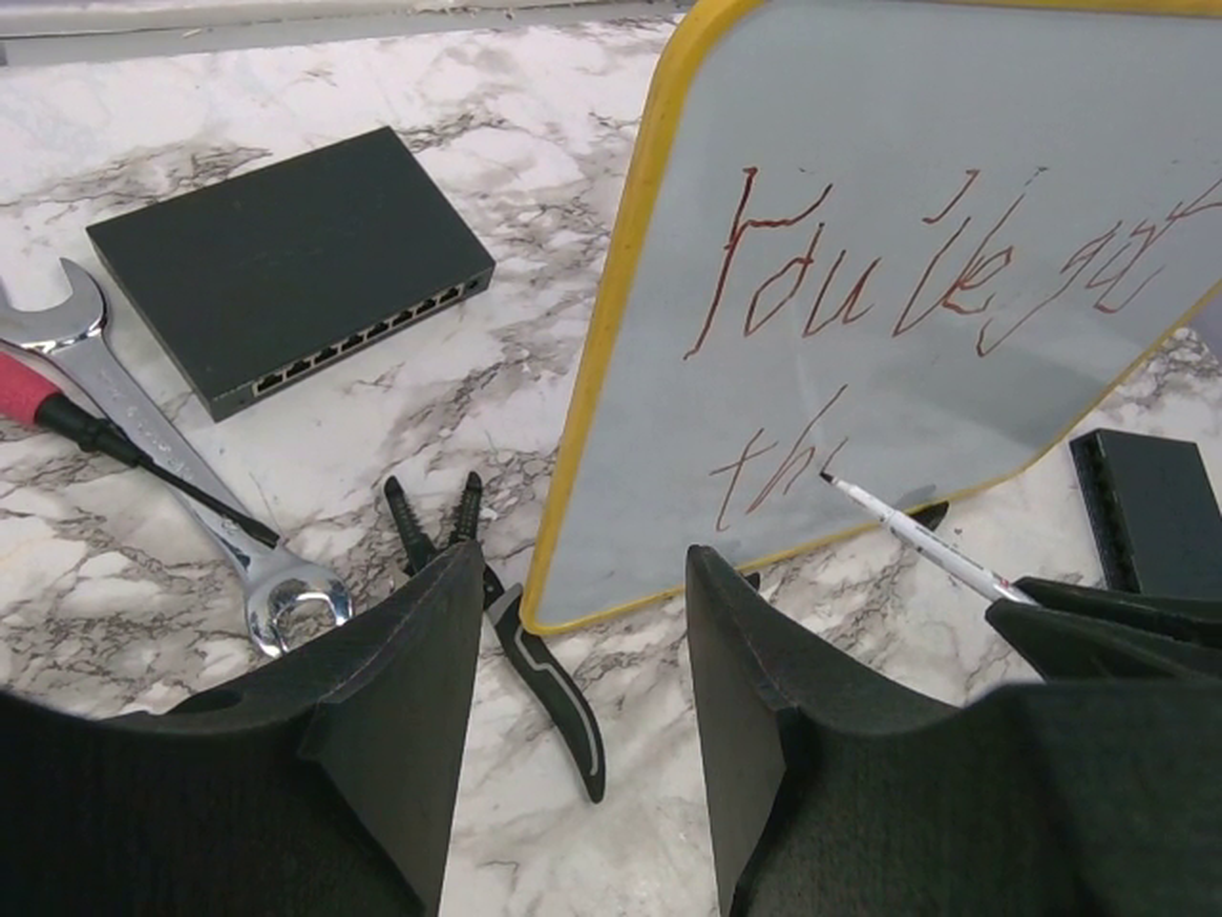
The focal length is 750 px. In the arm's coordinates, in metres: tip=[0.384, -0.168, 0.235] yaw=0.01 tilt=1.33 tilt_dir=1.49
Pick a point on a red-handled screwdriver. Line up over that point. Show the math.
Red-handled screwdriver: at (31, 400)
Spot straight below the gripper: (446, 703)
Offset right in the picture ≈ -0.182 m
Offset up in the picture ≈ 0.110 m
Picture right, in the arm's axes = (cos(yaw), sin(yaw)) = (cos(0.01), sin(0.01)) = (1.000, 0.010)
Picture up, in the arm's axes = (-sin(yaw), cos(yaw)) = (-0.010, 1.000)
Move = offset right × picture right + offset up × picture up = -0.182 × (1.000, 0.010) + 0.110 × (-0.010, 1.000) = (-0.183, 0.108) m
Target = tip + move = (0.384, -0.168) + (-0.183, 0.108) = (0.201, -0.060) m
Length of the move = √((-0.183)² + 0.108²) = 0.212 m
Already lined up (within 0.02 m)? 0.212 ≥ 0.02, so no
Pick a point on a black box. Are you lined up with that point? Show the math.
Black box: at (270, 272)
Spot straight below the gripper: (446, 703)
Offset right in the picture ≈ -0.104 m
Offset up in the picture ≈ 0.189 m
Picture right, in the arm's axes = (cos(yaw), sin(yaw)) = (cos(0.01), sin(0.01)) = (1.000, 0.010)
Picture up, in the arm's axes = (-sin(yaw), cos(yaw)) = (-0.010, 1.000)
Move = offset right × picture right + offset up × picture up = -0.104 × (1.000, 0.010) + 0.189 × (-0.010, 1.000) = (-0.106, 0.188) m
Target = tip + move = (0.384, -0.168) + (-0.106, 0.188) = (0.278, 0.020) m
Length of the move = √((-0.106)² + 0.188²) = 0.216 m
Lined up (within 0.02 m)? 0.216 ≥ 0.02, so no
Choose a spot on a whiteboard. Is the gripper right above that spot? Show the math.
Whiteboard: at (913, 224)
Spot straight below the gripper: (446, 703)
Offset right in the picture ≈ 0.094 m
Offset up in the picture ≈ 0.107 m
Picture right, in the arm's axes = (cos(yaw), sin(yaw)) = (cos(0.01), sin(0.01)) = (1.000, 0.010)
Picture up, in the arm's axes = (-sin(yaw), cos(yaw)) = (-0.010, 1.000)
Move = offset right × picture right + offset up × picture up = 0.094 × (1.000, 0.010) + 0.107 × (-0.010, 1.000) = (0.093, 0.108) m
Target = tip + move = (0.384, -0.168) + (0.093, 0.108) = (0.477, -0.060) m
Length of the move = √(0.093² + 0.108²) = 0.143 m
Lined up (within 0.02 m)? 0.143 ≥ 0.02, so no
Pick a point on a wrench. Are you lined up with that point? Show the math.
Wrench: at (65, 335)
Spot straight below the gripper: (446, 703)
Offset right in the picture ≈ -0.183 m
Offset up in the picture ≈ 0.148 m
Picture right, in the arm's axes = (cos(yaw), sin(yaw)) = (cos(0.01), sin(0.01)) = (1.000, 0.010)
Picture up, in the arm's axes = (-sin(yaw), cos(yaw)) = (-0.010, 1.000)
Move = offset right × picture right + offset up × picture up = -0.183 × (1.000, 0.010) + 0.148 × (-0.010, 1.000) = (-0.184, 0.146) m
Target = tip + move = (0.384, -0.168) + (-0.184, 0.146) = (0.200, -0.022) m
Length of the move = √((-0.184)² + 0.146²) = 0.235 m
Lined up (within 0.02 m)? 0.235 ≥ 0.02, so no
